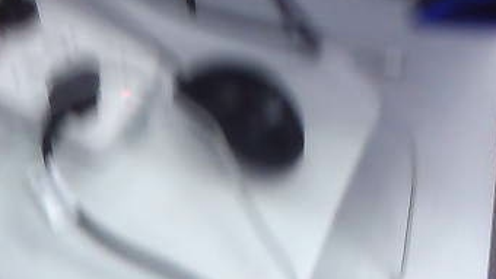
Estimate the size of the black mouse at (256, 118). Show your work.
Actual size ≈ 9.9 cm
Edges: (210, 64), (296, 166)
Size in pixels = √((296 − 210)² + (166 − 64)²) = 133 px
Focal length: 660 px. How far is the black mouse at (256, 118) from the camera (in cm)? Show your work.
Depth = focal length × actual size / size in pixels = 660 × 9.9 / 133 = 49.1 cm
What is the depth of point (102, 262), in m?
0.427
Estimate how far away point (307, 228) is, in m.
0.459
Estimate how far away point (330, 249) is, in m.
0.499
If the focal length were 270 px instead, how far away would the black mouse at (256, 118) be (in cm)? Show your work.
Depth = focal length × actual size / size in pixels = 270 × 9.9 / 133 = 20.1 cm
